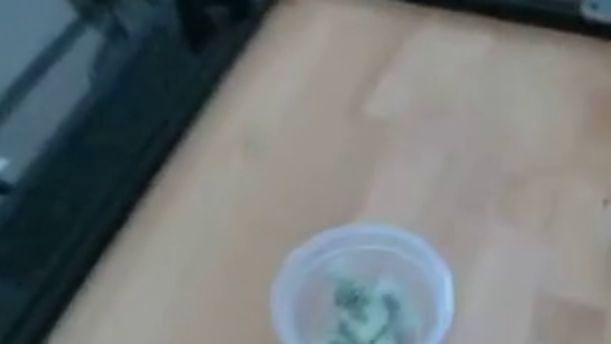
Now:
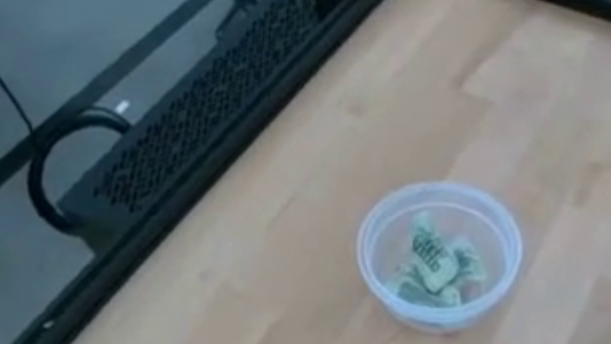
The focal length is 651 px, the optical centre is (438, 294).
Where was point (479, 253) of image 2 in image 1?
[407, 294]
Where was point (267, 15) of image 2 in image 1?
[140, 51]
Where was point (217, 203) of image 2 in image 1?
[107, 280]
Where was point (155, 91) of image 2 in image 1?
[30, 145]
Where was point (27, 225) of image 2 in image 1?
out of view
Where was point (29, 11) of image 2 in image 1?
out of view
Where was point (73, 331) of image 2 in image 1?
out of view
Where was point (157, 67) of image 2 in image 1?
[30, 116]
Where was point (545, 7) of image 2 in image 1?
[435, 14]
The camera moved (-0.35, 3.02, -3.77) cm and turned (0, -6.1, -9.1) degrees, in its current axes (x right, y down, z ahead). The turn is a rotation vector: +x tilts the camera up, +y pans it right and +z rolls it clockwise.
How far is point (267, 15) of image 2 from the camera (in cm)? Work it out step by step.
In image 1: (140, 51)
Lens distortion: small
Without the rotation = (140, 51) rotated by (0, 6.1, 9.1) degrees = (260, 23)
Parallax in y = 23 - 15 = 8 px, too small to triangulate
Estimated depth ≈ 105.1 cm
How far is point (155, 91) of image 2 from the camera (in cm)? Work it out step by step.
In image 1: (30, 145)
Lens distortion: small
Without the rotation = (30, 145) rotated by (0, 6.1, 9.1) degrees = (147, 99)
Parallax in x = 147 - 155 = -8 px, too small to triangulate
Estimated depth ≈ 180.1 cm
